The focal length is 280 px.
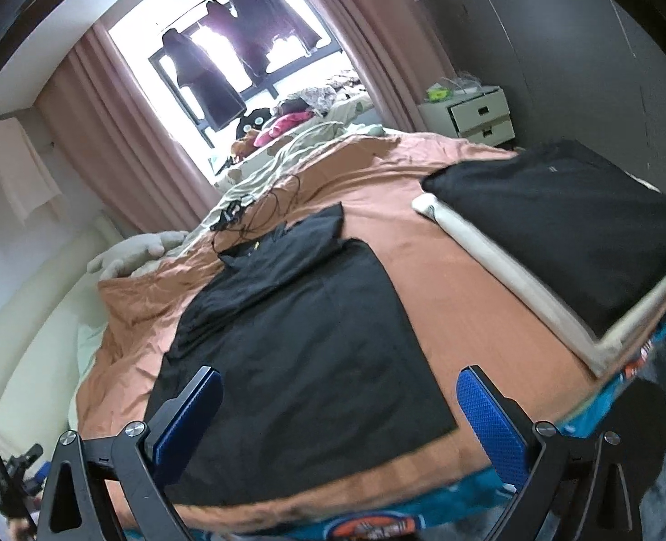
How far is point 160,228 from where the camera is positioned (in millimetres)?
1739

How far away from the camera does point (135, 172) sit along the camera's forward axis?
1482mm

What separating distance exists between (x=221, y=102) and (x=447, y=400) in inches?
89.68

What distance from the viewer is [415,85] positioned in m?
1.440

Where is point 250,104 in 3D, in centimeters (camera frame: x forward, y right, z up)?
(219.5, -75.4, 152.9)

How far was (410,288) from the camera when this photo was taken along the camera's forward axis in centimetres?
39.2

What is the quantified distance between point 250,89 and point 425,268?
2.530m

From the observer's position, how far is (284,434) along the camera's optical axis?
0.297 metres

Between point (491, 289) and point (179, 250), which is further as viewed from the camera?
point (179, 250)

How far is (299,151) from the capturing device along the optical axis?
47.42 inches

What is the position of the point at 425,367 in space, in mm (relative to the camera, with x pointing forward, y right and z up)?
(283, 101, -104)

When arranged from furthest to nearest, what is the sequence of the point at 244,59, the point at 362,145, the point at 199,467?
the point at 244,59 > the point at 362,145 > the point at 199,467

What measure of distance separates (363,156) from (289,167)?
37.5 cm

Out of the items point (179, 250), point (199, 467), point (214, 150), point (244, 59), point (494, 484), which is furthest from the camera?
point (214, 150)

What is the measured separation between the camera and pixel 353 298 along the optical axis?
1.401ft

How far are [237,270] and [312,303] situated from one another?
403 mm

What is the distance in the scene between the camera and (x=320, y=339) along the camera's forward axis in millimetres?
398

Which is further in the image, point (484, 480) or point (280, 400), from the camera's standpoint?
point (280, 400)

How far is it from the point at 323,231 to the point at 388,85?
1.386 metres

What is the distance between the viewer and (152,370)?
0.657 m

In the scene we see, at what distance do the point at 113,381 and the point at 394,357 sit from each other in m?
1.083

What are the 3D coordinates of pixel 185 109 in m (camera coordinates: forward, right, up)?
(2.145, -1.425, 1.582)
